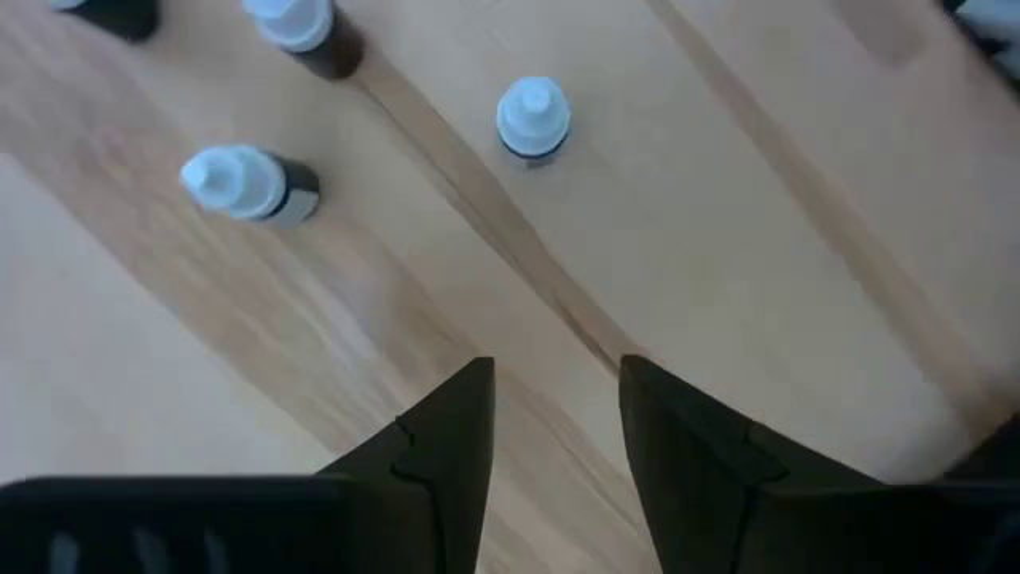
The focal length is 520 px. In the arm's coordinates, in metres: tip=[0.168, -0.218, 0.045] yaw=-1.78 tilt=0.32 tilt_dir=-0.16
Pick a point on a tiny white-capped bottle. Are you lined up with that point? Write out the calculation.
Tiny white-capped bottle: at (533, 110)
Where the gripper would land: (549, 348)
Offset right in the image ~ -0.005 m
Offset up in the image ~ 0.063 m
Image right, in the arm's axes = (cos(yaw), sin(yaw)) = (cos(-1.78), sin(-1.78)) = (-0.208, -0.978)
Image up, in the arm's axes = (-sin(yaw), cos(yaw)) = (0.978, -0.208)
Move = offset right * image right + offset up * image up = -0.005 * (-0.208, -0.978) + 0.063 * (0.978, -0.208) = (0.063, -0.008) m
Goal = tip + move = (0.168, -0.218) + (0.063, -0.008) = (0.231, -0.226) m
Length of the move = sqrt(0.063**2 + (-0.008)**2) = 0.064 m
Lined up (within 0.02 m)? 0.064 >= 0.02, so no
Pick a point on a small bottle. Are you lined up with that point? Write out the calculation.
Small bottle: at (246, 184)
Where the gripper would land: (549, 348)
Offset right in the image ~ -0.074 m
Offset up in the image ~ 0.045 m
Image right, in the arm's axes = (cos(yaw), sin(yaw)) = (cos(-1.78), sin(-1.78)) = (-0.208, -0.978)
Image up, in the arm's axes = (-sin(yaw), cos(yaw)) = (0.978, -0.208)
Move = offset right * image right + offset up * image up = -0.074 * (-0.208, -0.978) + 0.045 * (0.978, -0.208) = (0.059, 0.063) m
Goal = tip + move = (0.168, -0.218) + (0.059, 0.063) = (0.227, -0.155) m
Length of the move = sqrt(0.059**2 + 0.063**2) = 0.086 m
Lined up (within 0.02 m)? 0.086 >= 0.02, so no
